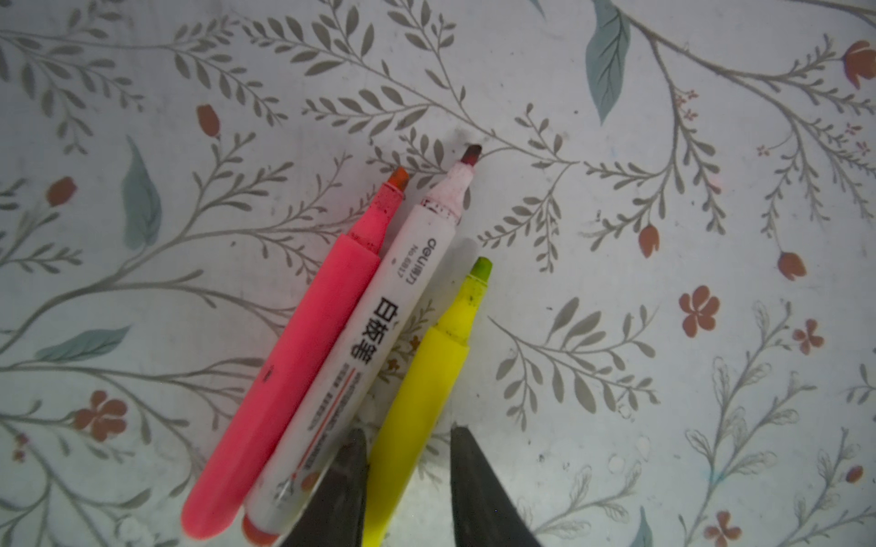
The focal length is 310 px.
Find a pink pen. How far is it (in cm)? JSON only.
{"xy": [293, 360], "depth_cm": 9.0}
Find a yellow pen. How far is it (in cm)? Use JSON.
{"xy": [427, 374], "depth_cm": 9.2}
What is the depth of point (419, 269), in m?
0.092
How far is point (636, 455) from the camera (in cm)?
11.2
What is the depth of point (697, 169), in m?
0.110
